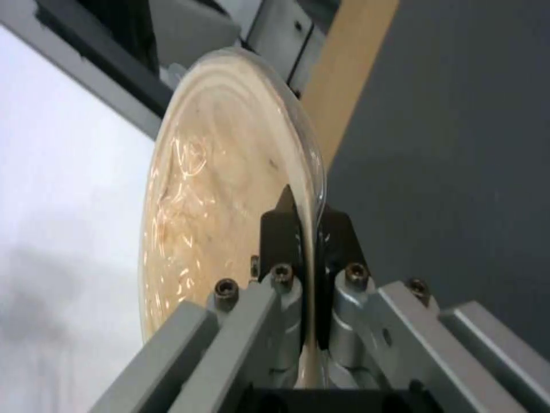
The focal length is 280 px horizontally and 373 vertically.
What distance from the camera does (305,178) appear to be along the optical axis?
12.8 centimetres

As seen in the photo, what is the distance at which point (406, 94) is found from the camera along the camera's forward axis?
0.332 meters

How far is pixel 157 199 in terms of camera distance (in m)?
0.220

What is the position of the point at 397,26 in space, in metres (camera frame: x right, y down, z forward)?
(0.180, -0.199, 0.407)

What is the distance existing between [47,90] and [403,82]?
2.024ft

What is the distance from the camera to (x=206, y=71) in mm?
175

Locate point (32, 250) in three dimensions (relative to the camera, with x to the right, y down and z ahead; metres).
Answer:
(-0.479, 0.066, 0.547)

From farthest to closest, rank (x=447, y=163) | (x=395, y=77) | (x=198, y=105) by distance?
(x=395, y=77) → (x=447, y=163) → (x=198, y=105)

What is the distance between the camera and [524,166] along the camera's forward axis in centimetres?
19.6

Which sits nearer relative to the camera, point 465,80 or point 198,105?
point 198,105

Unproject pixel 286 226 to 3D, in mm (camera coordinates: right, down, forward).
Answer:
(5, 6, 118)

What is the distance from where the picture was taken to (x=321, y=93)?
22.52 inches

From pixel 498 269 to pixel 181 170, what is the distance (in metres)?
0.229

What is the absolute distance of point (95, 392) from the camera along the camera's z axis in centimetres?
61.0

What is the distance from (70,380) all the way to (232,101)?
680 millimetres

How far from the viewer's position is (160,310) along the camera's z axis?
0.688 feet

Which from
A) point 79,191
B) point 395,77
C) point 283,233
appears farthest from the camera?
point 79,191

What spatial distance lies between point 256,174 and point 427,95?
229 millimetres

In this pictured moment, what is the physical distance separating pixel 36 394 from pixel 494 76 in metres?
0.860

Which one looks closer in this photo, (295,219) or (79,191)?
(295,219)

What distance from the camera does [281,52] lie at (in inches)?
109.59

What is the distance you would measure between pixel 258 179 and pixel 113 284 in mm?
558

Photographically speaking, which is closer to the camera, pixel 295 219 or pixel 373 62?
pixel 295 219
